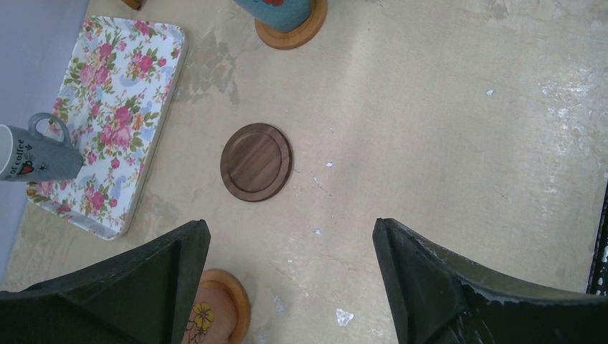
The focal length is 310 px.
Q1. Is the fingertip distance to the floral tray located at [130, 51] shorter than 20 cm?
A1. No

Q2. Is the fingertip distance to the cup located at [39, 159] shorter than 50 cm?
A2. Yes

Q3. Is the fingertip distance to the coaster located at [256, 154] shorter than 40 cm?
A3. Yes

